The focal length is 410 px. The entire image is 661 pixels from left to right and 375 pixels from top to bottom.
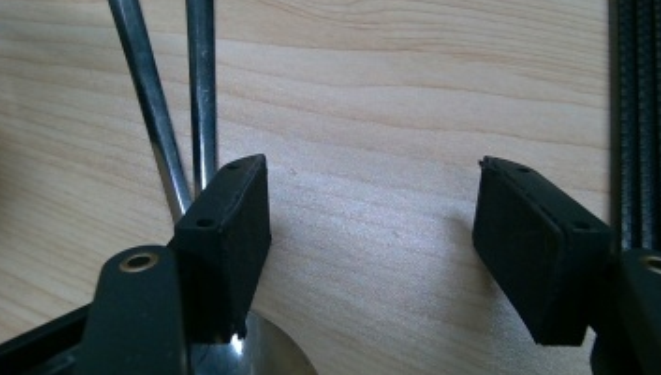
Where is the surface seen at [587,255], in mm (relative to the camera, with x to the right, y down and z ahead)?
(41, 11, 64)

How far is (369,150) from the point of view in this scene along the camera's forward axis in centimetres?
11.9

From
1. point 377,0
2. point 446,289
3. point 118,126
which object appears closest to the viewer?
point 446,289

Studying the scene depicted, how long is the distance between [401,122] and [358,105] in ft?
0.048

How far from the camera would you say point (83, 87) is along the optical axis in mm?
132

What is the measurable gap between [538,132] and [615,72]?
0.132 ft

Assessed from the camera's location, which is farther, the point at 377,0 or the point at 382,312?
the point at 377,0

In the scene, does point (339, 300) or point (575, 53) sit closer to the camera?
point (339, 300)

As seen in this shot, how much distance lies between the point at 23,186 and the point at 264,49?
0.271ft

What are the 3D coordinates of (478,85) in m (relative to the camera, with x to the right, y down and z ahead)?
(0.048, -0.033, 0.130)

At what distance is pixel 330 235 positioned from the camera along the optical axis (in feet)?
0.352

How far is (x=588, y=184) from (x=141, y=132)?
13.2cm

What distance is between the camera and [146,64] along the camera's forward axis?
13.6 cm

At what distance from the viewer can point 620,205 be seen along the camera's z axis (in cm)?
10.8

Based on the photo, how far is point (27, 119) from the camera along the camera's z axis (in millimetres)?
126

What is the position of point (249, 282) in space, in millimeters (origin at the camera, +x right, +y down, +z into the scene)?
(-15, 18, 78)

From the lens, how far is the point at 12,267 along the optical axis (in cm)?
10.5

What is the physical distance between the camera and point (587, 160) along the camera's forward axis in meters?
0.117

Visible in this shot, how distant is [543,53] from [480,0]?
0.106 ft

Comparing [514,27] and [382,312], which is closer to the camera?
[382,312]

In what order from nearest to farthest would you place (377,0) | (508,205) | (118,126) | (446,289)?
(508,205), (446,289), (118,126), (377,0)

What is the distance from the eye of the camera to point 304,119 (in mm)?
125

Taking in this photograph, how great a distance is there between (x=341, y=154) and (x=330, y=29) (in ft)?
0.173
